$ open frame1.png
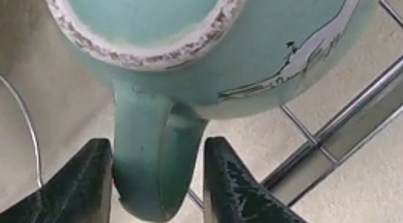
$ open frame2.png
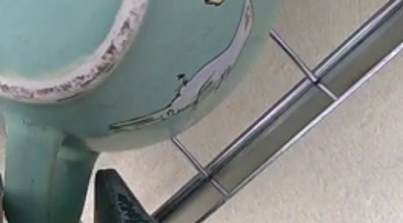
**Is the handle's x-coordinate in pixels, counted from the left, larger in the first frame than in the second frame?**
Yes

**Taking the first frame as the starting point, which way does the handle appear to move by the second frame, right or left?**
Left

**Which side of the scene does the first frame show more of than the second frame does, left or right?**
Left

